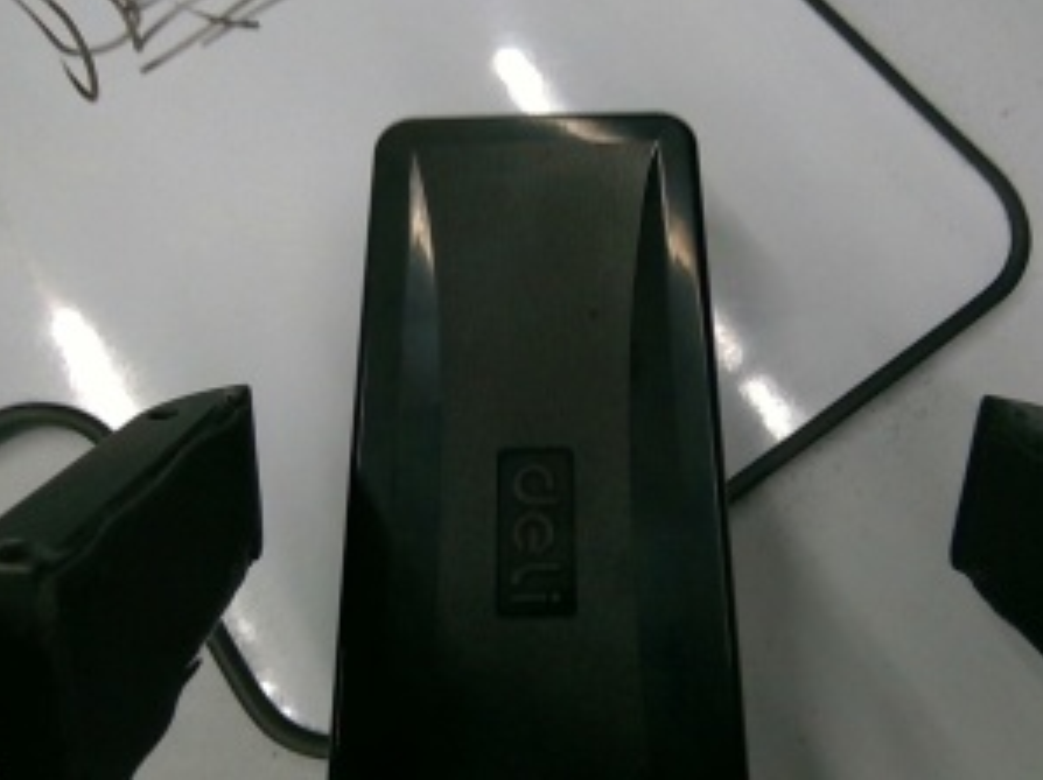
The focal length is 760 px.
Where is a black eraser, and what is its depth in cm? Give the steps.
Position in the image: (540, 466)
Opposite edges: (354, 449), (718, 445)
Size in the image = √((718 − 354)² + (449 − 445)²) = 364 px
Actual size ≈ 4.8 cm
Distance from the camera = focal length × actual size / size in the image = 760 × 4.8 / 364 = 10.0 cm
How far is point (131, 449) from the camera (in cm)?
7.3
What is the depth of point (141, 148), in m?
0.149
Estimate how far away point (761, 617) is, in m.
0.122
